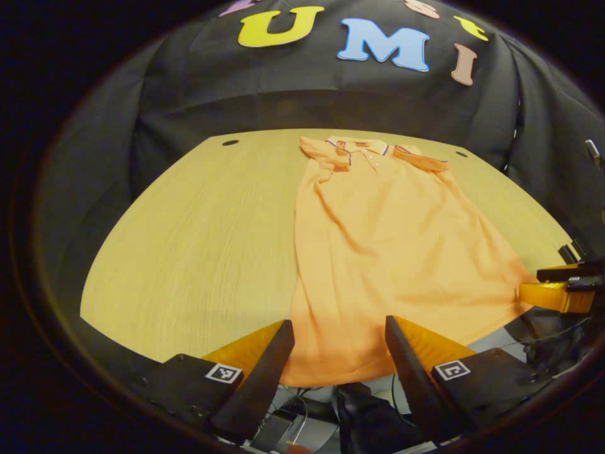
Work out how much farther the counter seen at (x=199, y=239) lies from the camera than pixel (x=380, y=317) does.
Just about 9 cm.
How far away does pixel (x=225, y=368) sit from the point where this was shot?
The depth is 7 cm.
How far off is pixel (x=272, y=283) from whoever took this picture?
It's 20 cm away.
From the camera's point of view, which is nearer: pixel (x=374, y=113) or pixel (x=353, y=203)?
Pixel (x=353, y=203) is closest.
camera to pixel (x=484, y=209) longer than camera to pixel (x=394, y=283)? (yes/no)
yes
